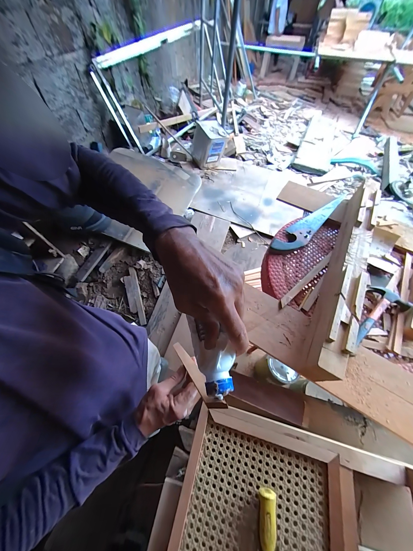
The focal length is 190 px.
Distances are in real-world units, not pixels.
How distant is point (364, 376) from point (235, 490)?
377mm

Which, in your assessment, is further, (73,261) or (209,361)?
(73,261)

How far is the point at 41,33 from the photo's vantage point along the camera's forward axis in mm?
1238

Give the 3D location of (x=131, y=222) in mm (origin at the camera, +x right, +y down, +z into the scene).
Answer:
(-113, -80, 287)

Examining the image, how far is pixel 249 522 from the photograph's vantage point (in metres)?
0.357

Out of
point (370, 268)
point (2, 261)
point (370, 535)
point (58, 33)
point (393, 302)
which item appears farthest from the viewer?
point (58, 33)

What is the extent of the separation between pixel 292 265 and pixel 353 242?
173 millimetres

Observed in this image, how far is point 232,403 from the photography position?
46.8 cm

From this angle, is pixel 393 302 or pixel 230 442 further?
pixel 393 302

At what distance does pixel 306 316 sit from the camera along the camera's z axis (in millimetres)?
527

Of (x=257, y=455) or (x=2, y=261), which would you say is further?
(x=257, y=455)

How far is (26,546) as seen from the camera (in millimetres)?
243

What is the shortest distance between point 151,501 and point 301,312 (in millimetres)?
1316

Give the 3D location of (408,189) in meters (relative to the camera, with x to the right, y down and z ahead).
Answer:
(1.870, -0.793, 1.756)

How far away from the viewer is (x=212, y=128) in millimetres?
1725

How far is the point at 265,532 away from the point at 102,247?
161.8cm

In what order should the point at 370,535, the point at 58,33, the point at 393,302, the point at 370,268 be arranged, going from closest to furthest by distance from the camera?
the point at 370,535 < the point at 393,302 < the point at 370,268 < the point at 58,33

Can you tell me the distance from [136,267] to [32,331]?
4.305 feet

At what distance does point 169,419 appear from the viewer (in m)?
0.325

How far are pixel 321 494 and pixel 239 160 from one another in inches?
101.75

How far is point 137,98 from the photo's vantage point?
6.906 feet

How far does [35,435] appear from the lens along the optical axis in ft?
0.800

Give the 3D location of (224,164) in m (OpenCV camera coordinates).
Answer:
(0.195, -1.231, 2.097)
